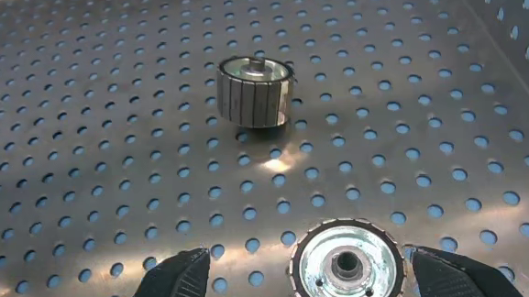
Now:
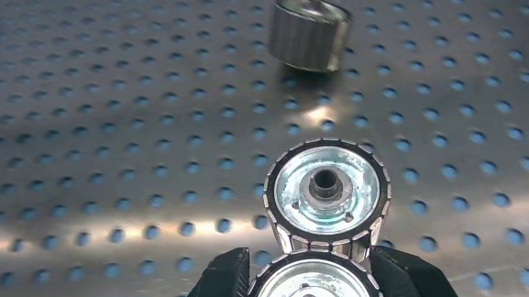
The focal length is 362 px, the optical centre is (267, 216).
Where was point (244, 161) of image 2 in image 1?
[201, 222]
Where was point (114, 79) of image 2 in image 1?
[73, 145]
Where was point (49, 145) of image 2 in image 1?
[12, 218]
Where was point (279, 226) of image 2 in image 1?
moved
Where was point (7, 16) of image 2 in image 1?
out of view
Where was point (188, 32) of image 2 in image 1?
[144, 92]
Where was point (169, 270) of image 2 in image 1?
out of view
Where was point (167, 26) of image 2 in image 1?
[123, 86]
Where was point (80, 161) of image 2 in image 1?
[42, 233]
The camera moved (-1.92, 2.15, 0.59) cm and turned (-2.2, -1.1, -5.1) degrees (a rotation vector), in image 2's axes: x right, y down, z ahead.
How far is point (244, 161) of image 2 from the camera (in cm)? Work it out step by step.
Same point in image 1: (201, 222)
Lens distortion: small
With the camera's turn undone = (201, 222) rotated by (2.2, 1.1, 5.1) degrees = (208, 203)
Shift in y = 203 - 161 = 42 px
Pixels from centre = 203 - 216 = -13 px
Depth = (focal length · move down - pixels from centre · move ahead) / shift = (362 · 2.15 - (-13) · 0.59) / 42 = (778.3 - (-7.67)) / 42 = 785.97 / 42 = 18.7 cm
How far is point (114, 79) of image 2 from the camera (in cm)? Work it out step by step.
Same point in image 1: (73, 145)
Lens distortion: small
With the camera's turn undone = (73, 145) rotated by (2.2, 1.1, 5.1) degrees = (88, 115)
Shift in y = 115 - 79 = 36 px
Pixels from centre = 115 - 216 = -101 px
Depth = (focal length · move down - pixels from centre · move ahead) / shift = (362 · 2.15 - (-101) · 0.59) / 36 = (778.3 - (-59.59)) / 36 = 837.89 / 36 = 23.3 cm
